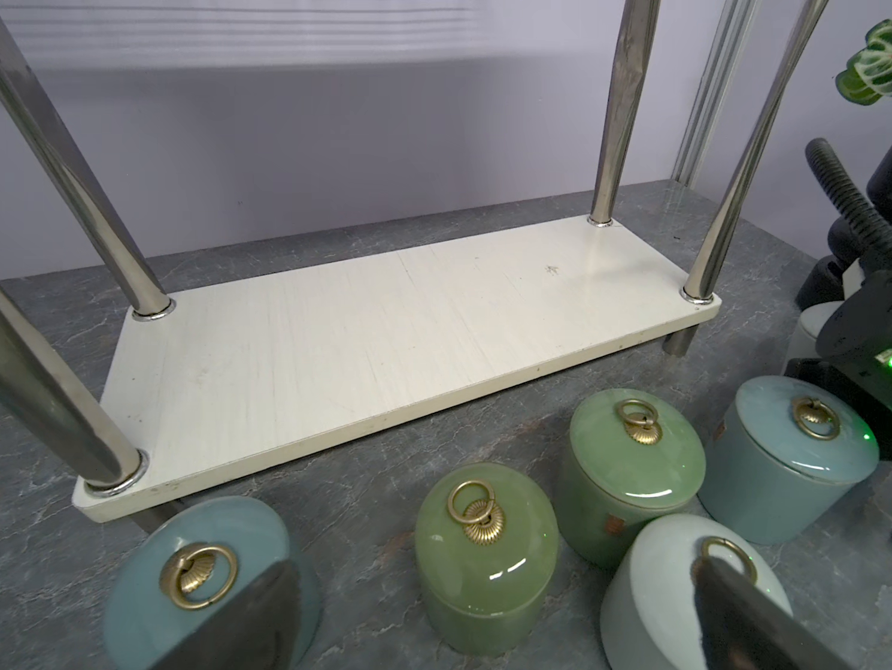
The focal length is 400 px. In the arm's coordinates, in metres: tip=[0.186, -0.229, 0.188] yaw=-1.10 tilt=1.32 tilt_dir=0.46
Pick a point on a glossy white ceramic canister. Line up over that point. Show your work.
Glossy white ceramic canister: at (649, 622)
Spot straight below the gripper: below the picture
Offset right in the picture ≈ 0.082 m
Offset up in the picture ≈ 0.027 m
Picture right, in the arm's axes = (cos(yaw), sin(yaw)) = (cos(-1.10), sin(-1.10)) = (0.454, -0.891)
Picture up, in the arm's axes = (-sin(yaw), cos(yaw)) = (0.891, 0.454)
Move = offset right × picture right + offset up × picture up = 0.082 × (0.454, -0.891) + 0.027 × (0.891, 0.454) = (0.061, -0.061) m
Goal = tip + move = (0.186, -0.229) + (0.061, -0.061) = (0.247, -0.290) m
Distance to move = √(0.061² + (-0.061)²) = 0.086 m
Lined up before moving (within 0.02 m)? 0.086 ≥ 0.02, so no
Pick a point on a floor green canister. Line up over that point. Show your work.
Floor green canister: at (633, 455)
Spot straight below the gripper: below the picture
Offset right in the picture ≈ 0.088 m
Offset up in the picture ≈ 0.100 m
Picture right, in the arm's axes = (cos(yaw), sin(yaw)) = (cos(-1.10), sin(-1.10)) = (0.454, -0.891)
Picture up, in the arm's axes = (-sin(yaw), cos(yaw)) = (0.891, 0.454)
Move = offset right × picture right + offset up × picture up = 0.088 × (0.454, -0.891) + 0.100 × (0.891, 0.454) = (0.129, -0.033) m
Goal = tip + move = (0.186, -0.229) + (0.129, -0.033) = (0.315, -0.262) m
Distance to move = √(0.129² + (-0.033)²) = 0.133 m
Lined up before moving (within 0.02 m)? 0.133 ≥ 0.02, so no
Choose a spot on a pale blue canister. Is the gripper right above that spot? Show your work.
Pale blue canister: at (792, 447)
Spot straight below the gripper: below the picture
Offset right in the picture ≈ 0.190 m
Offset up in the picture ≈ 0.112 m
Picture right, in the arm's axes = (cos(yaw), sin(yaw)) = (cos(-1.10), sin(-1.10)) = (0.454, -0.891)
Picture up, in the arm's axes = (-sin(yaw), cos(yaw)) = (0.891, 0.454)
Move = offset right × picture right + offset up × picture up = 0.190 × (0.454, -0.891) + 0.112 × (0.891, 0.454) = (0.186, -0.118) m
Goal = tip + move = (0.186, -0.229) + (0.186, -0.118) = (0.372, -0.347) m
Distance to move = √(0.186² + (-0.118)²) = 0.220 m
Lined up (within 0.02 m)? 0.220 ≥ 0.02, so no
